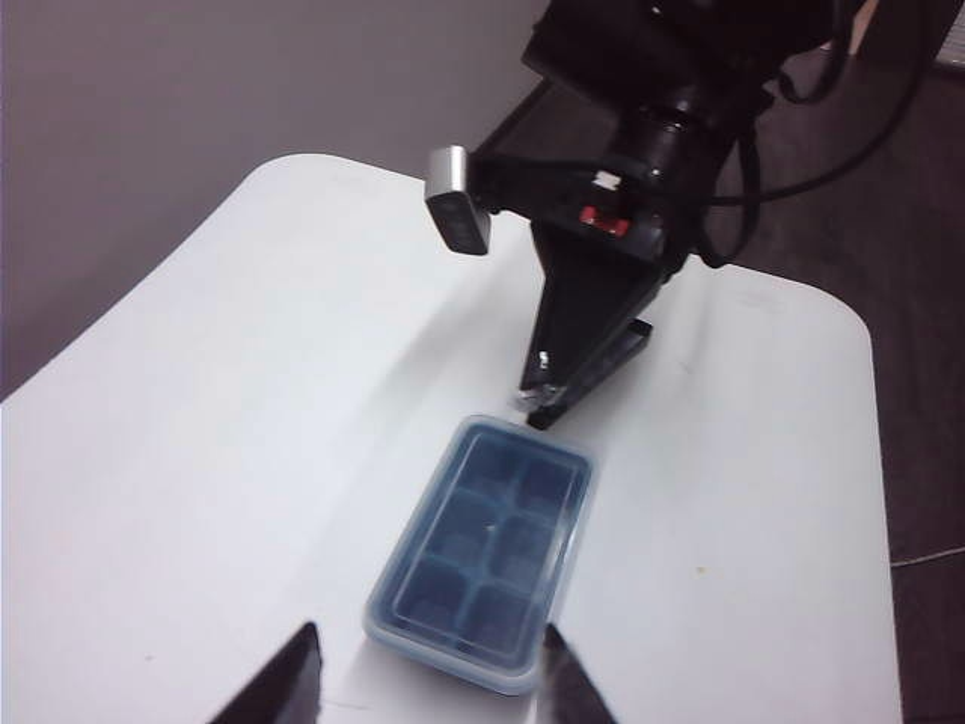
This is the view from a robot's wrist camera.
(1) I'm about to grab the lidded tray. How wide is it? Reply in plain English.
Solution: Measured across, the lidded tray comes to 6.6 centimetres.
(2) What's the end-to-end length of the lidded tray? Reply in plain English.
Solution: In the real world, the longest dimension of the lidded tray is about 10.7 centimetres.
